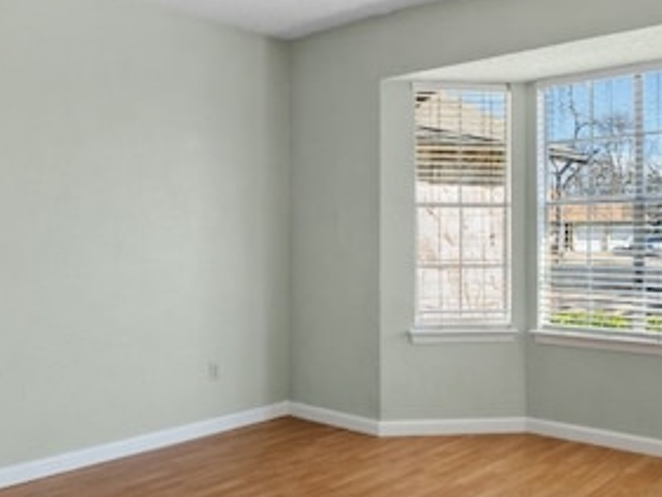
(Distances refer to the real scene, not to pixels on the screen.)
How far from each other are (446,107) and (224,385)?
7.93 feet

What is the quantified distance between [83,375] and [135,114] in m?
1.59

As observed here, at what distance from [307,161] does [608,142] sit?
212cm

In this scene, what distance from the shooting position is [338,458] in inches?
171

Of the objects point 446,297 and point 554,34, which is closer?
point 554,34

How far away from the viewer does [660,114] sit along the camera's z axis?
162 inches

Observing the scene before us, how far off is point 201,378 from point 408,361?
1.38m

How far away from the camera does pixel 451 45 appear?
4412mm

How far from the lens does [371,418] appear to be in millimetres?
4856

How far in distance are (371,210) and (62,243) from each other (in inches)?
73.6

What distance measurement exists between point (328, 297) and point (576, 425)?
1.88 m

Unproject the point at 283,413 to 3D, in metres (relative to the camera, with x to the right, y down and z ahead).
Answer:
(-0.32, 1.21, 5.42)

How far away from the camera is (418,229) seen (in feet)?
16.0

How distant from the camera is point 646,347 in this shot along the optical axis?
4081mm

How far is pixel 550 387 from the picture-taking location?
4.57m

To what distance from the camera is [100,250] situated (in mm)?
4515

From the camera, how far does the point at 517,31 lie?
4.07 metres

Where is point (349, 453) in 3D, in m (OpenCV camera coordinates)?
(0.13, 1.24, 4.43)

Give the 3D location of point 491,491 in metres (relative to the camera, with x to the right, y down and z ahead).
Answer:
(0.83, 1.24, 3.63)
